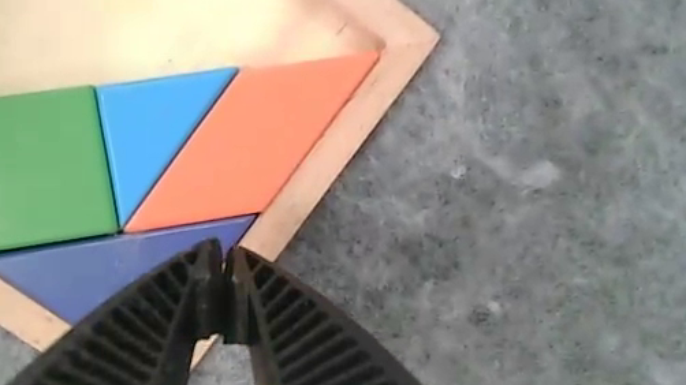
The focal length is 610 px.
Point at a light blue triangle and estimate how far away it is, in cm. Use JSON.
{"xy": [155, 129], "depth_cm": 15.3}
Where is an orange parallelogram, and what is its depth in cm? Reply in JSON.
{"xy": [250, 138], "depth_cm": 15.3}
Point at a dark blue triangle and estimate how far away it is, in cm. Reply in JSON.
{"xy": [108, 266], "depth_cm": 15.4}
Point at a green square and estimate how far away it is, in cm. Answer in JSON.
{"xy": [26, 165], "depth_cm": 15.0}
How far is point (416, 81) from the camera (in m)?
0.164
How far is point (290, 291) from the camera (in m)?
0.113
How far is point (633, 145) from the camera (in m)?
0.172
